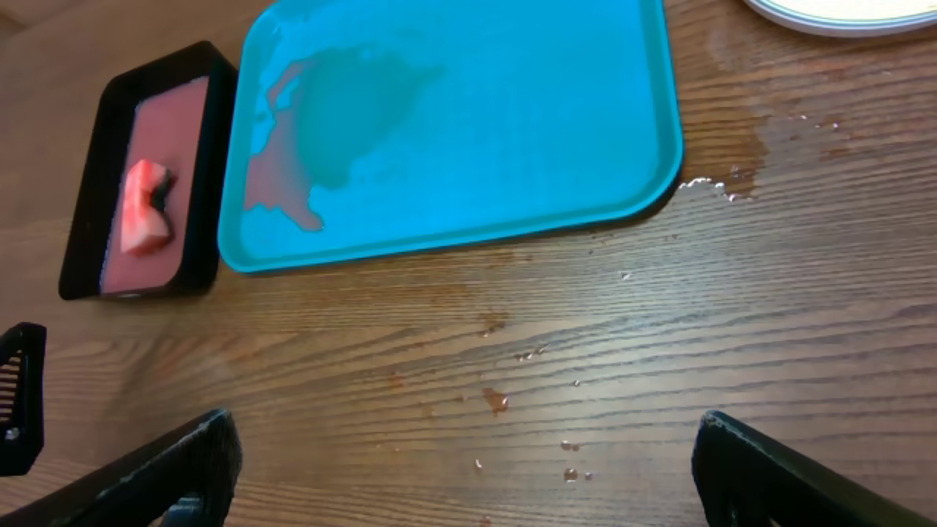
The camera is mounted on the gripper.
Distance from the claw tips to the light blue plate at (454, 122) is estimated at 33.3 centimeters.
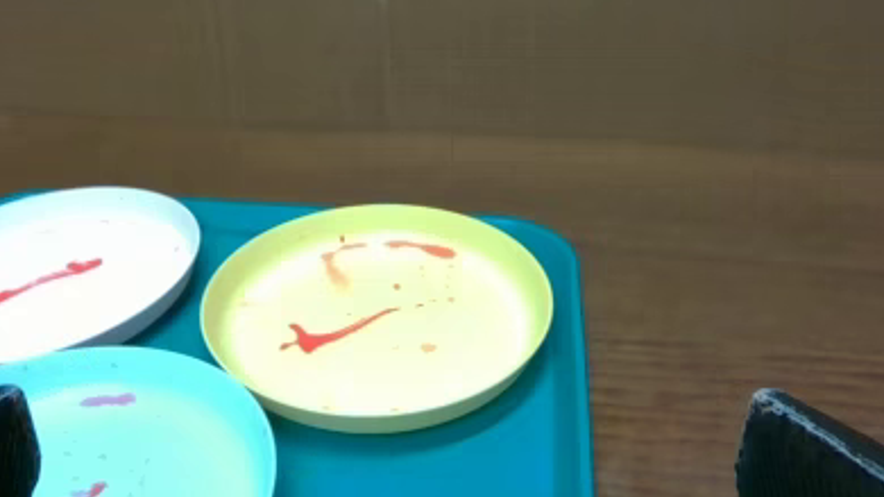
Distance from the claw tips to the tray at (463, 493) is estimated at 23.0 centimeters.
